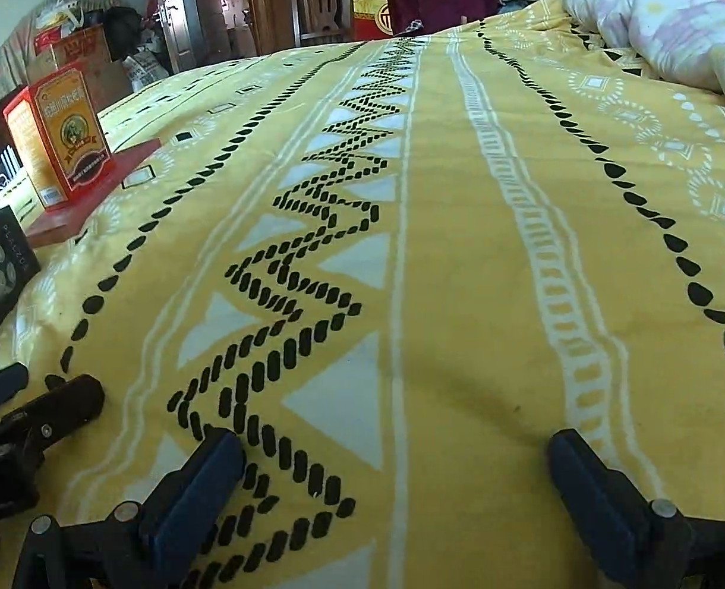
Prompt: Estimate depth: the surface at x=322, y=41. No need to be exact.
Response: It's about 1.58 meters away.

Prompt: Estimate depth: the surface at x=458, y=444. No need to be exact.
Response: It's about 0.10 meters away.

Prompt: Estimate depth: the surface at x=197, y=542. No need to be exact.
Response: It's about 0.07 meters away.

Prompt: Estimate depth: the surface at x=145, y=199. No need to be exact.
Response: It's about 0.27 meters away.

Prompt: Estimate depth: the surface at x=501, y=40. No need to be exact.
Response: It's about 0.77 meters away.

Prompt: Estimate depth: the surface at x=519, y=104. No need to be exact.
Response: It's about 0.32 meters away.

